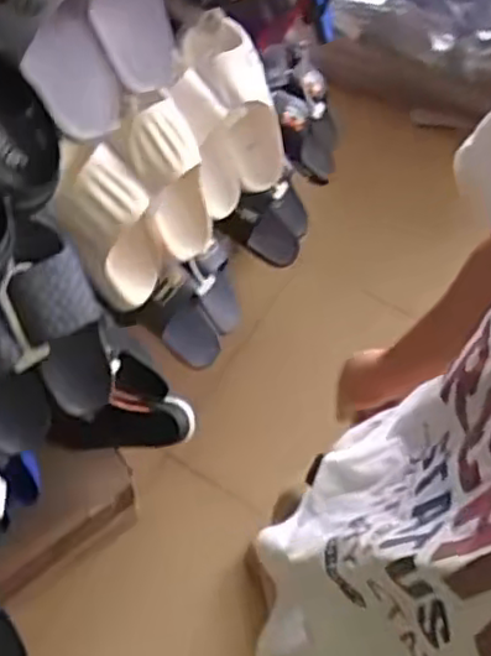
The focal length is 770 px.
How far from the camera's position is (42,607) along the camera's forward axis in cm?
143.7

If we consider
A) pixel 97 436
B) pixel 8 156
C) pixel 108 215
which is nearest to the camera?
pixel 8 156

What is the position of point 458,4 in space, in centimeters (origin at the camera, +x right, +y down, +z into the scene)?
(57.0, -86.8, 203.3)

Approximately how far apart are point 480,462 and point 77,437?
0.924m

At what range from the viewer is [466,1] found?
2.028m

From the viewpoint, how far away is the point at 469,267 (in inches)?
23.75

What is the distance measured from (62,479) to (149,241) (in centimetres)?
54.9

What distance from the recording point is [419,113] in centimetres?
203.9

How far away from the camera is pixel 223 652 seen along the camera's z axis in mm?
1547

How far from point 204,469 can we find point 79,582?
0.335 metres

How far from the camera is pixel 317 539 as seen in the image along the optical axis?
0.523 m

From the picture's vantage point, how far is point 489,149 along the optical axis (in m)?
0.524

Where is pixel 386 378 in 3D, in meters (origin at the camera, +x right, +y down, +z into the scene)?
(0.135, 0.046, 0.767)

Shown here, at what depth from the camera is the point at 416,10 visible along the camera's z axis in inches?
75.56

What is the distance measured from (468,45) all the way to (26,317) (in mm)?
1502

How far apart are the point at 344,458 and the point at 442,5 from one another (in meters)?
1.768

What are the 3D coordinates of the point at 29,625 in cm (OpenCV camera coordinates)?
(-39.3, 53.2, 142.4)

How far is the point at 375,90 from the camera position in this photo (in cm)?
201.5

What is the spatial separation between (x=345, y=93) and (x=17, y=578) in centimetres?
138.8

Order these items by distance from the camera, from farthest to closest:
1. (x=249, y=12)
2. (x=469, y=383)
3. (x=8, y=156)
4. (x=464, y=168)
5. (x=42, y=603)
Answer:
(x=42, y=603) → (x=249, y=12) → (x=8, y=156) → (x=464, y=168) → (x=469, y=383)

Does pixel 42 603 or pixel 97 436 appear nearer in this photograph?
pixel 97 436

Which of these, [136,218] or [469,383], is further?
[136,218]

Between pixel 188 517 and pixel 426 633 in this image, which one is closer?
pixel 426 633
